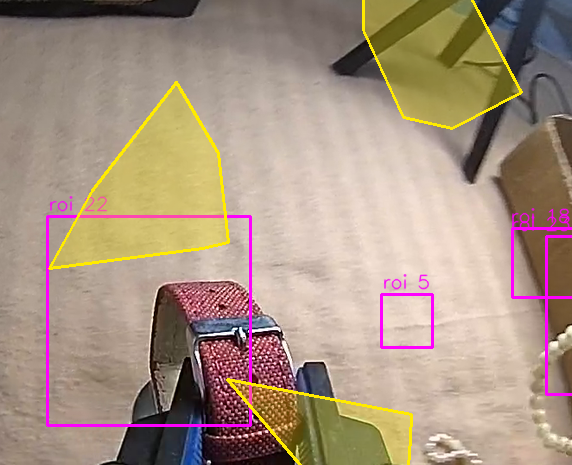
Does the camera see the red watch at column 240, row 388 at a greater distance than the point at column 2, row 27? no
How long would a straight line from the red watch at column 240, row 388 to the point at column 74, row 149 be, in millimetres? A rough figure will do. 191
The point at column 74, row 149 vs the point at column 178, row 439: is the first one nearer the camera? no
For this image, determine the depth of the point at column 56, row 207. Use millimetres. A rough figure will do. 227
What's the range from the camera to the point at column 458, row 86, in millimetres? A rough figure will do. 428
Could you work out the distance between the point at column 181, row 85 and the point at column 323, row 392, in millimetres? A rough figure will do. 238
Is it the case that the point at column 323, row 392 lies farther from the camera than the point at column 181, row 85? no
